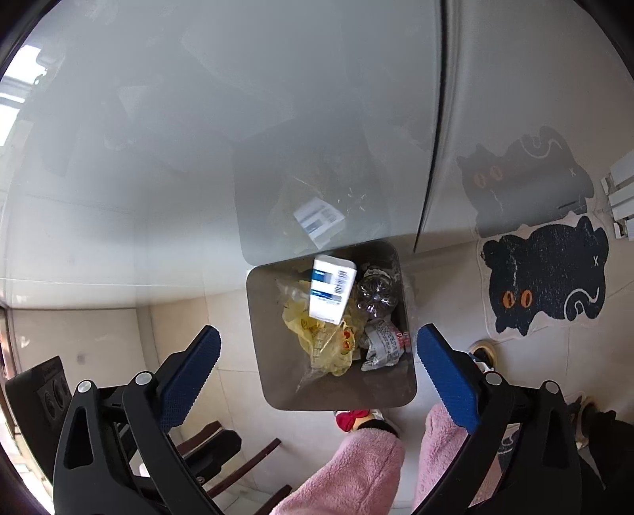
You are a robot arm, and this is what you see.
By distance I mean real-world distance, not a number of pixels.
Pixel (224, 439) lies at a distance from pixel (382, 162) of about 16.5 cm.
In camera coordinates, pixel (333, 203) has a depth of 14.4 cm.
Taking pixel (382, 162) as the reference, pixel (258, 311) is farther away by 21.5 cm.
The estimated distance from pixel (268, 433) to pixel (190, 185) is 90.0 cm.
